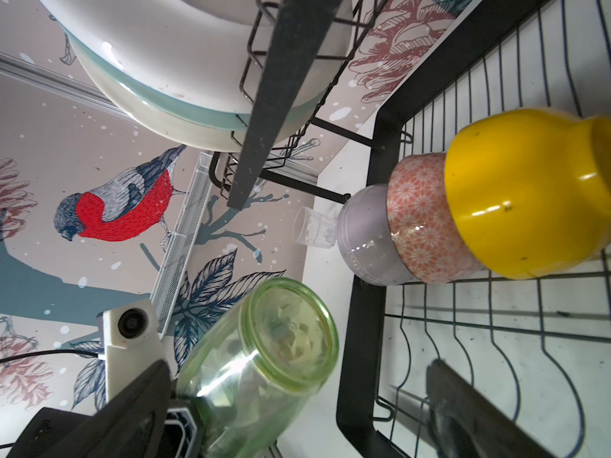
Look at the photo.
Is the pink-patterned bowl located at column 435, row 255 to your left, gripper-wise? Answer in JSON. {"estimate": false}
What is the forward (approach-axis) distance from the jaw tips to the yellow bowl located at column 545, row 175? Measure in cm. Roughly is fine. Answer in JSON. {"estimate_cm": 7}
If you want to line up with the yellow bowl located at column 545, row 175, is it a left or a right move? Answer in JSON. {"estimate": "right"}
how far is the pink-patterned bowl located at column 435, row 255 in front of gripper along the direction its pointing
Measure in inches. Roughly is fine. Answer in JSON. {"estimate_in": 4}
